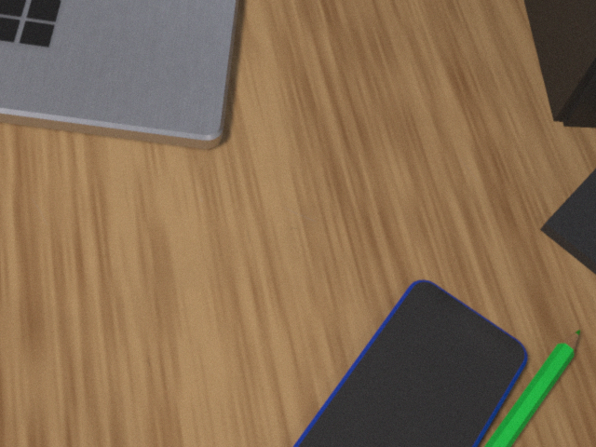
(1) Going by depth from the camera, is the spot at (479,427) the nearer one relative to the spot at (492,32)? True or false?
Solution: true
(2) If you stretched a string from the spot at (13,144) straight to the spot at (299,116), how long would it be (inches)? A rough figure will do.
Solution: It comes to 6 inches.
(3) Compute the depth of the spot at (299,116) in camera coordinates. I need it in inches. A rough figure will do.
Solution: It's roughly 20 inches from the lens.
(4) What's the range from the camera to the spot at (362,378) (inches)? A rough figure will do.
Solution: 17 inches, roughly.
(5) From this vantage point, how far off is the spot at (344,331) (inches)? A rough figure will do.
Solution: About 18 inches from the camera.
